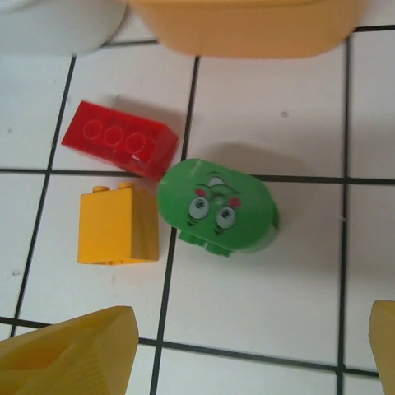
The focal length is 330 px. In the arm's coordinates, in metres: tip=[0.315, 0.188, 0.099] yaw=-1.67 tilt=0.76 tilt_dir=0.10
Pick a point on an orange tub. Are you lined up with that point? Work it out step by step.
Orange tub: at (244, 24)
Going straight down, the gripper lands at: (281, 307)
Error right in the picture ≈ -0.008 m
Error up in the picture ≈ 0.143 m
Picture right, in the arm's axes = (cos(yaw), sin(yaw)) = (cos(-1.67), sin(-1.67)) = (-0.099, -0.995)
Picture up, in the arm's axes = (-sin(yaw), cos(yaw)) = (0.995, -0.099)
Move = error right · picture right + error up · picture up = -0.008 · (-0.099, -0.995) + 0.143 · (0.995, -0.099) = (0.143, -0.006) m
Goal = tip + move = (0.315, 0.188) + (0.143, -0.006) = (0.458, 0.182) m
Distance to move = √(0.143² + (-0.006)²) = 0.143 m
Lined up (within 0.02 m)? 0.143 ≥ 0.02, so no
